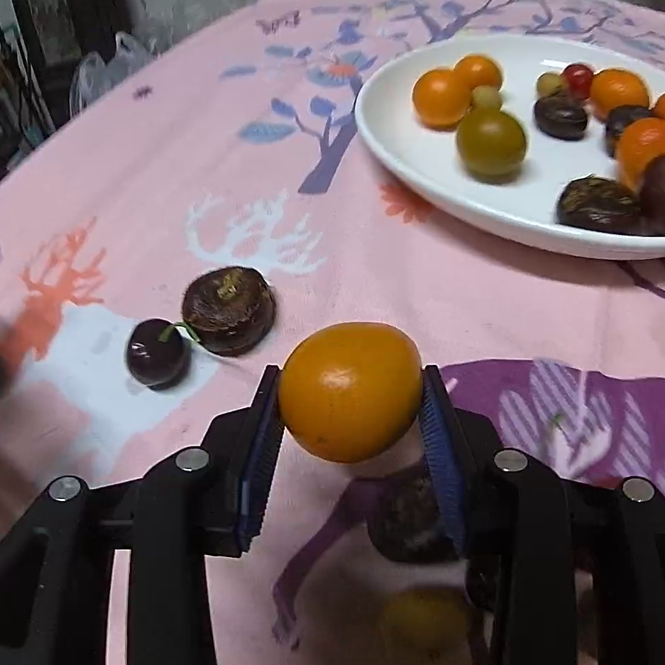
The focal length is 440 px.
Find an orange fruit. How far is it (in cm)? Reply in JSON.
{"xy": [648, 138], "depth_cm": 18.0}
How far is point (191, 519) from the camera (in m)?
0.062
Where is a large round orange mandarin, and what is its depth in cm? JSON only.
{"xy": [352, 378], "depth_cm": 11.0}
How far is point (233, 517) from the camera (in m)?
0.066
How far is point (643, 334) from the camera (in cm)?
15.2
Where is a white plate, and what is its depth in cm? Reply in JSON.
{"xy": [529, 55], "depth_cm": 30.7}
